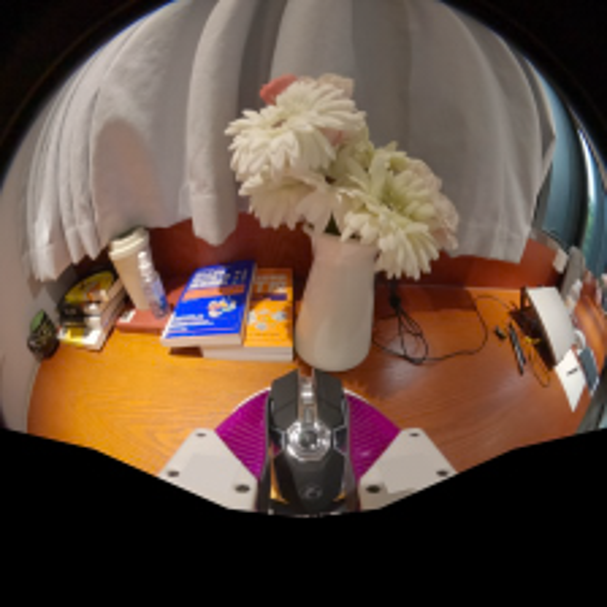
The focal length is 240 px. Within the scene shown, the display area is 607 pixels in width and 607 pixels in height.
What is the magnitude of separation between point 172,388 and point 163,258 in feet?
1.02

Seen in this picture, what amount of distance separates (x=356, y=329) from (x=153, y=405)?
0.34 meters

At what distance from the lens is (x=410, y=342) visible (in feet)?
1.35

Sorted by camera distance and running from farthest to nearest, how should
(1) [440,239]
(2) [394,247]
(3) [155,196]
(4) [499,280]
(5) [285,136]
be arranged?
(4) [499,280]
(3) [155,196]
(1) [440,239]
(2) [394,247]
(5) [285,136]

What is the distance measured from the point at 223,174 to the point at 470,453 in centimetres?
52.7

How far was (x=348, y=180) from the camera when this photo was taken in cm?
16.9

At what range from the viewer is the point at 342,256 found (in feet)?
0.84

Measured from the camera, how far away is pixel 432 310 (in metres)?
0.49

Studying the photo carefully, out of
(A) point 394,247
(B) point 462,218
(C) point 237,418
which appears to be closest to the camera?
(C) point 237,418

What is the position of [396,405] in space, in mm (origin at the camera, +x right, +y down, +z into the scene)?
(140, 154, 314)

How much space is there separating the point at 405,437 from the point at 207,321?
0.34 m

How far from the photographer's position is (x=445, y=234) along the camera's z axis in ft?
0.60

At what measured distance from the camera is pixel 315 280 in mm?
307

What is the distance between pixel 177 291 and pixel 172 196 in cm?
20.6

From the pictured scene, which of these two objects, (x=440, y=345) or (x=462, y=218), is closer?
(x=462, y=218)

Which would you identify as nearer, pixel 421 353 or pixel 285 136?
pixel 285 136

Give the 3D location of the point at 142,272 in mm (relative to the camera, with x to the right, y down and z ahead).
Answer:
(-280, -53, 338)

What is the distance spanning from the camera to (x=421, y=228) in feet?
0.54

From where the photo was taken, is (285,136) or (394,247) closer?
(285,136)

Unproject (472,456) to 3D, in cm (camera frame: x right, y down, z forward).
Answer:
(25.7, 23.4, 22.4)

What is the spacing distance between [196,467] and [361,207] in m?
0.19

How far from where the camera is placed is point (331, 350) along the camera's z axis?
0.34 m

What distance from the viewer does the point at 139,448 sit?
22.6 centimetres
